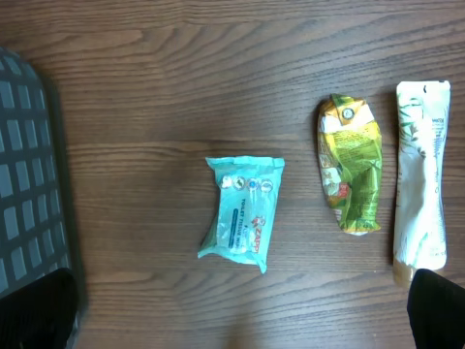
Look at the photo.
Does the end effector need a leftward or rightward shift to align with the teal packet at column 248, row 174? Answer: right
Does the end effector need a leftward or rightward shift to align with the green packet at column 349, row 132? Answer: right
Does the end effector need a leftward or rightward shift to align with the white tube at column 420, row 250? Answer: right
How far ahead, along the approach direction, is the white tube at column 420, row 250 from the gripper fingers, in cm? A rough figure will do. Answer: 18 cm
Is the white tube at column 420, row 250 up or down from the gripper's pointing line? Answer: down
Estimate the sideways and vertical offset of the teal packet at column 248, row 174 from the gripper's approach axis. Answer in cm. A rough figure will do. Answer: right 1 cm, then down 8 cm
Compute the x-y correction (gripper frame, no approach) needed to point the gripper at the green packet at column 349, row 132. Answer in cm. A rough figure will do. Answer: right 10 cm, then down 2 cm
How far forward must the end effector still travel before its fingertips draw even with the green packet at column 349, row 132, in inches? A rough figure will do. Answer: 8 in
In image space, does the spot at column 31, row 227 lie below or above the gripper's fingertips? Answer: above
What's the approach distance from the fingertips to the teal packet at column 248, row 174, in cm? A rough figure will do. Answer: 24 cm
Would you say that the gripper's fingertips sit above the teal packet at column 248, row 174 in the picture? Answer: no
